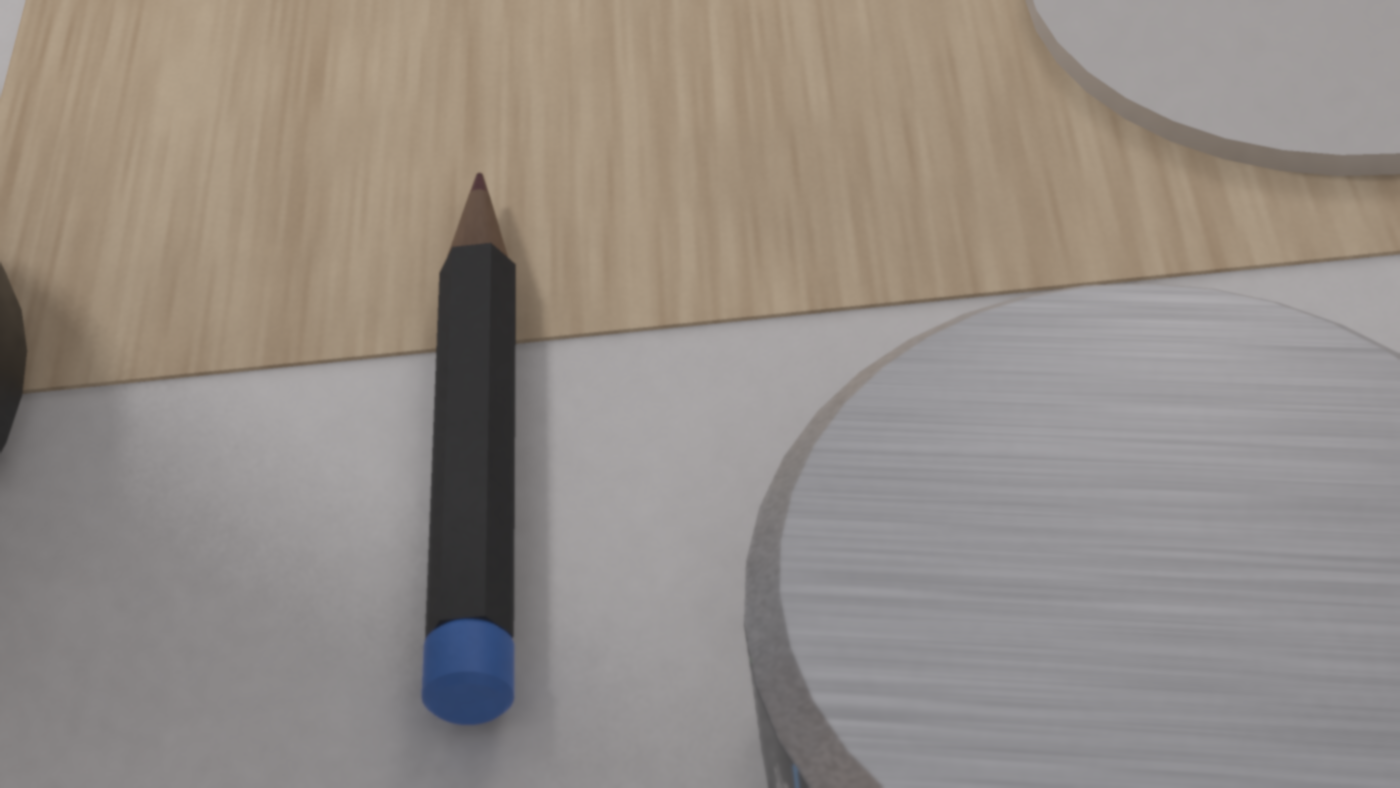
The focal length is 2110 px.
[INFO] camera range to the spot at pixel <329, 99>: 33 cm
[INFO] farther from lens, the pencil at <473, 477> or the spot at pixel <859, 10>: The spot at pixel <859, 10>
[INFO] camera range to the spot at pixel <175, 628>: 26 cm
[INFO] the spot at pixel <1223, 14> depth value: 31 cm
[INFO] depth at the spot at pixel <502, 240>: 29 cm
[INFO] distance from camera to the spot at pixel <1308, 738>: 20 cm
[INFO] depth of the spot at pixel <1155, 738>: 20 cm
[INFO] estimated 3D distance, the spot at pixel <1155, 738> to the pencil at <473, 477>: 10 cm
